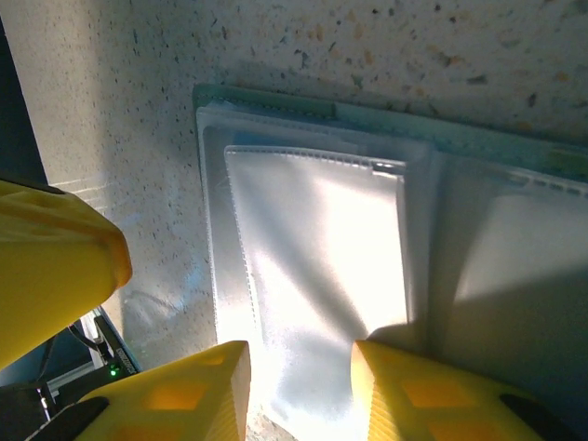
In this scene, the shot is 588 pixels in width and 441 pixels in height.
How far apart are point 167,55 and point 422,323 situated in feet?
0.430

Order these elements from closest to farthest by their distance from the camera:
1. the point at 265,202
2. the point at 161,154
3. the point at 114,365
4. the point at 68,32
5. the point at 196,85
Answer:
the point at 265,202, the point at 196,85, the point at 161,154, the point at 68,32, the point at 114,365

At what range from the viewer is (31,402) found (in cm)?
33.6

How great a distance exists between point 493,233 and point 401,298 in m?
0.024

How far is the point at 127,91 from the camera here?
183 millimetres

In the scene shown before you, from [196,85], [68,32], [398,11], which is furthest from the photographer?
[68,32]

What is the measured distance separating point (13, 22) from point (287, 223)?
43.7 cm

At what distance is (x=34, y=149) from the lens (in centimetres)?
49.6

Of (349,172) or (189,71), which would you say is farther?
(189,71)

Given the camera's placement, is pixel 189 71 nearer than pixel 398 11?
No

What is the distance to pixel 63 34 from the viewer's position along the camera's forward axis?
9.49 inches

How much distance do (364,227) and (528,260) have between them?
1.20 inches

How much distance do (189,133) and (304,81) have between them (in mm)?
70

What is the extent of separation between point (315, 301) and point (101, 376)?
0.392m

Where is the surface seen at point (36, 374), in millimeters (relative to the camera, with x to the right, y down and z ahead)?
(-269, 161, 377)

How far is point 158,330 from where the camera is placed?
26.9 cm

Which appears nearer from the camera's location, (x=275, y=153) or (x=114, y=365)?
(x=275, y=153)

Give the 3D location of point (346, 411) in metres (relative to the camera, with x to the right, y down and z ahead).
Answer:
(0.015, 0.054, 0.102)

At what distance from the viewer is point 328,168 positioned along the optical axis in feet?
0.257

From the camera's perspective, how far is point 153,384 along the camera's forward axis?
69mm

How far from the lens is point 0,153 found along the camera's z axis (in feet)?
1.615

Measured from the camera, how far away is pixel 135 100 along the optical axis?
0.178 meters

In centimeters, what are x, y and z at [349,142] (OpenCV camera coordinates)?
(1.1, -1.6, 7.5)
